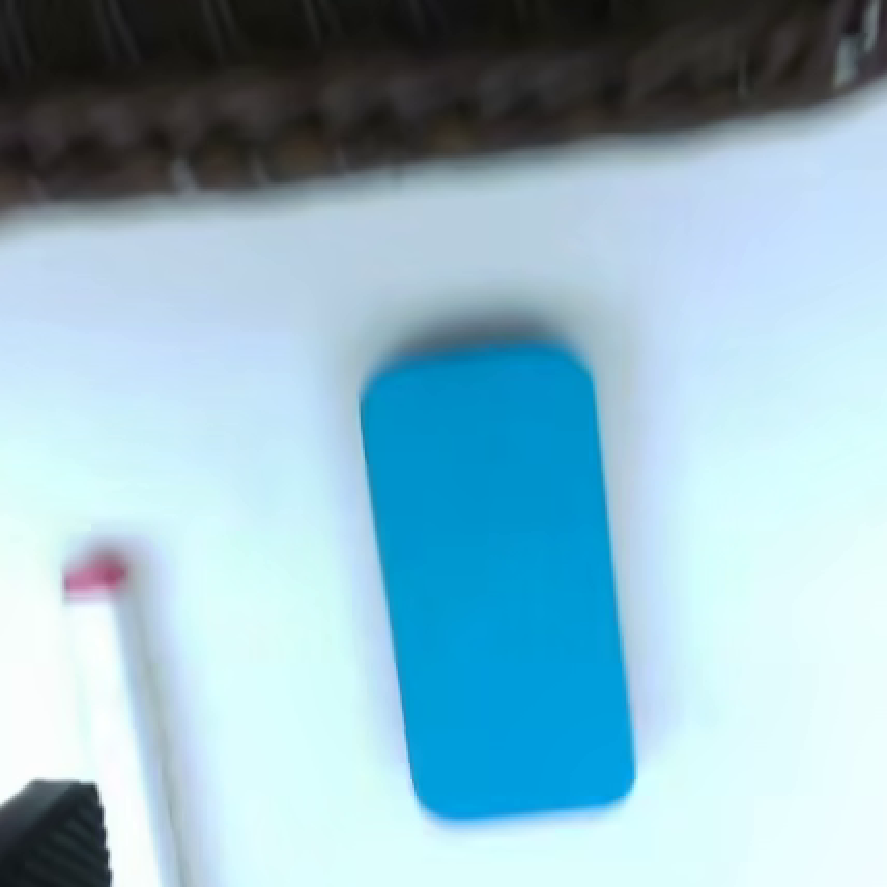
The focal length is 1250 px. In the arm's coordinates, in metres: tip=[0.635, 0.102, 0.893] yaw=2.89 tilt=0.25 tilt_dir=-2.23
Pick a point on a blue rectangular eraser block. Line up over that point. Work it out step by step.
Blue rectangular eraser block: pixel (494, 587)
Where the gripper would land: (447, 532)
Offset right in the picture ≈ 0.009 m
Offset up in the picture ≈ -0.012 m
Picture right, in the arm's axes = (cos(yaw), sin(yaw)) = (cos(2.89), sin(2.89)) = (-0.969, 0.249)
Picture up, in the arm's axes = (-sin(yaw), cos(yaw)) = (-0.249, -0.969)
Move = offset right × picture right + offset up × picture up = 0.009 × (-0.969, 0.249) + (-0.012) × (-0.249, -0.969) = (-0.006, 0.014) m
New position = tip + move = (0.635, 0.102) + (-0.006, 0.014) = (0.629, 0.116) m
Distance to move = √((-0.006)² + 0.014²) = 0.015 m
Lined up to begin with (within 0.02 m)? 0.015 < 0.02, so yes
